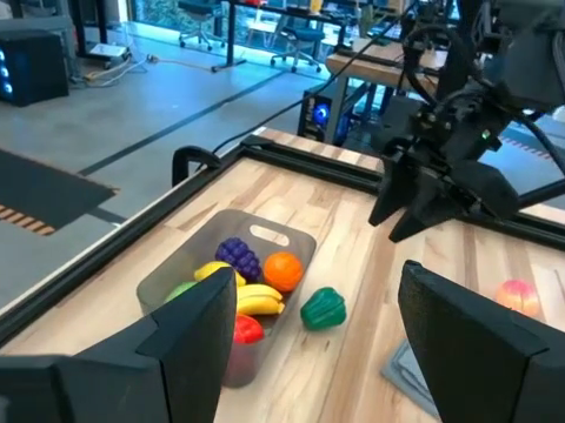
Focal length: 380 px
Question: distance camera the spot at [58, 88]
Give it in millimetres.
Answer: 3316 mm

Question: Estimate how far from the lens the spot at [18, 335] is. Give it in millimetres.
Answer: 402 mm

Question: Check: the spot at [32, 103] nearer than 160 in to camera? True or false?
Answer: true

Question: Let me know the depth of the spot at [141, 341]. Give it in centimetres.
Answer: 6.3 cm

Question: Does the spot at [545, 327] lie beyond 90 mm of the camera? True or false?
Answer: false

